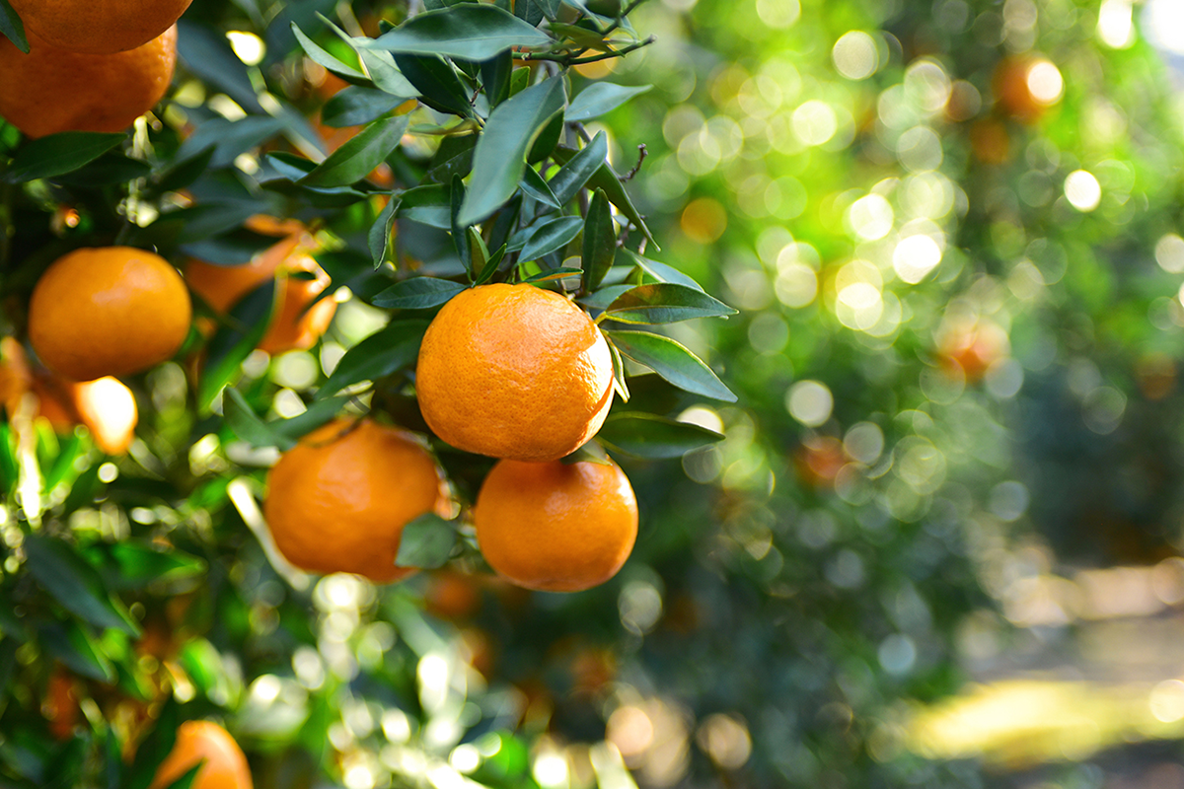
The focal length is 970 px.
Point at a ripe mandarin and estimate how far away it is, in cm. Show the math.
Position in the image: (513, 374)
Endpoints: (420, 355), (610, 393)
Span in pixels = √((610 - 420)² + (393 - 355)²) = 194 px
True span ≈ 6.9 cm
Depth = focal length × true span / span in pixels = 970 × 6.9 / 194 = 34.5 cm
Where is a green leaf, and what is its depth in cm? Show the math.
Position in the image: (508, 147)
Endpoints: (464, 224), (553, 77)
Span in pixels = √((553 - 464)² + (224 - 77)²) = 172 px
True span ≈ 5.3 cm
Depth = focal length × true span / span in pixels = 970 × 5.3 / 172 = 29.9 cm
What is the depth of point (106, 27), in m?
0.34
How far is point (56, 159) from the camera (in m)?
0.41
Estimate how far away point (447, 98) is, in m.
0.36
